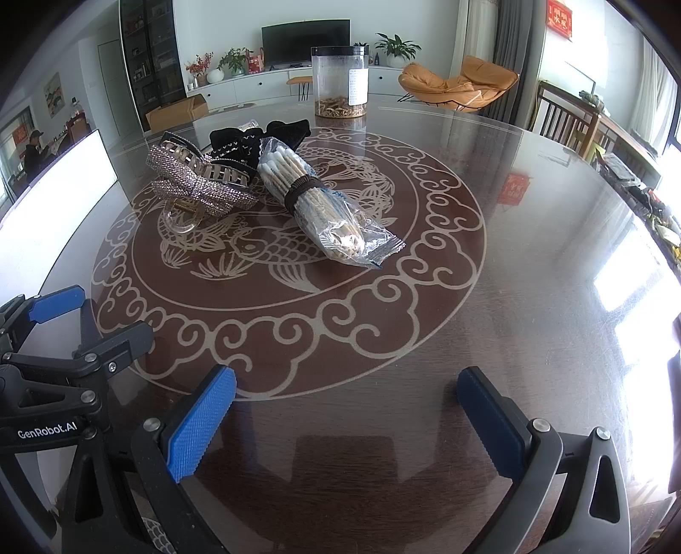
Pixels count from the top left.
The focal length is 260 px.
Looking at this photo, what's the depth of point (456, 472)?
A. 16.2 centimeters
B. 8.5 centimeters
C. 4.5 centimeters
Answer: B
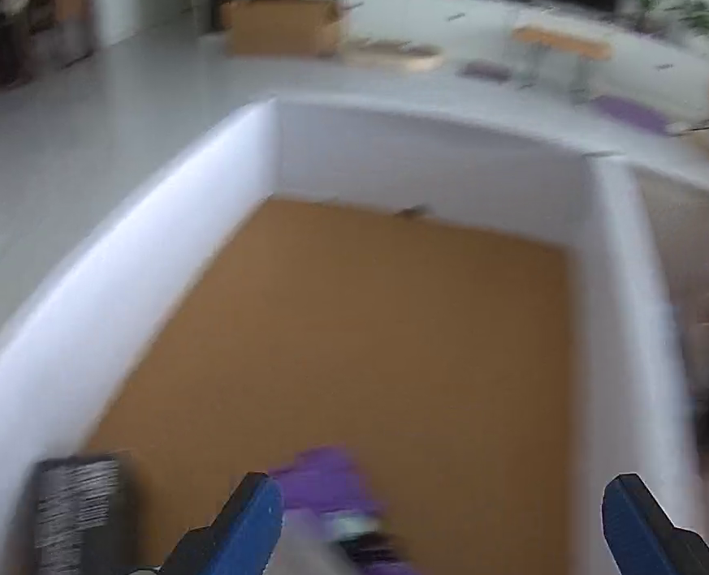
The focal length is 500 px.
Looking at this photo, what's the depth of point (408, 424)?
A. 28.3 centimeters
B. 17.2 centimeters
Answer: A
